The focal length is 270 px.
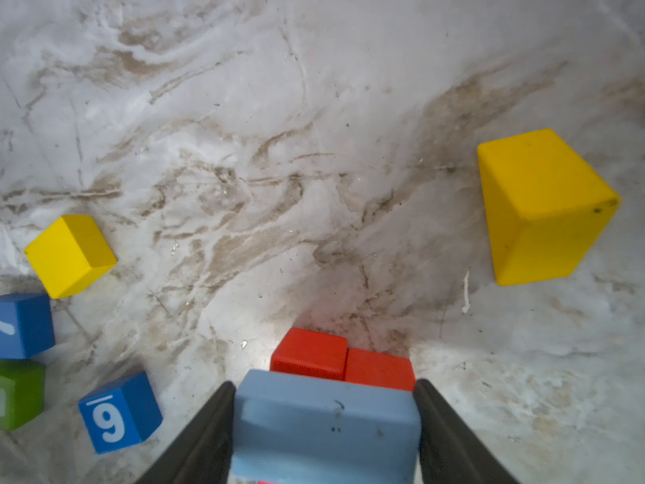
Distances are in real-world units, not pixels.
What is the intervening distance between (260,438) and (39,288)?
0.171 m

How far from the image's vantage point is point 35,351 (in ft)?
0.505

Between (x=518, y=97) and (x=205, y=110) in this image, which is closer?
(x=518, y=97)

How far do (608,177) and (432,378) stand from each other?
0.108m

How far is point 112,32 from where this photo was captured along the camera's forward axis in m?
0.138

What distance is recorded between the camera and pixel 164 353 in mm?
151

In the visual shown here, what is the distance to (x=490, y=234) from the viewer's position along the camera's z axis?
0.377ft

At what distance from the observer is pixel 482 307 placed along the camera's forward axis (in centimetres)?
12.0

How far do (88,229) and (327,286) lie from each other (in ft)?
0.423

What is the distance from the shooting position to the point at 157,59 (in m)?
0.135

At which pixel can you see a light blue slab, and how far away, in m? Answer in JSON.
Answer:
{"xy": [326, 418], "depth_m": 0.080}

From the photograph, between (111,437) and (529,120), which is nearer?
(529,120)

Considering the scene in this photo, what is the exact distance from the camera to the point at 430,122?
0.117m

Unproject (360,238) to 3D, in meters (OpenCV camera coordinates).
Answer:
(0.018, -0.001, 0.127)

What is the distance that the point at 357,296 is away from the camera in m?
0.129

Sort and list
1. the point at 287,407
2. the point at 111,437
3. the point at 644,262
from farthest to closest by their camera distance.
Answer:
the point at 111,437, the point at 644,262, the point at 287,407

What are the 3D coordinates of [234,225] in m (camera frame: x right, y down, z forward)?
(-0.044, -0.008, 0.137)

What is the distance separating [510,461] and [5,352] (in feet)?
0.871
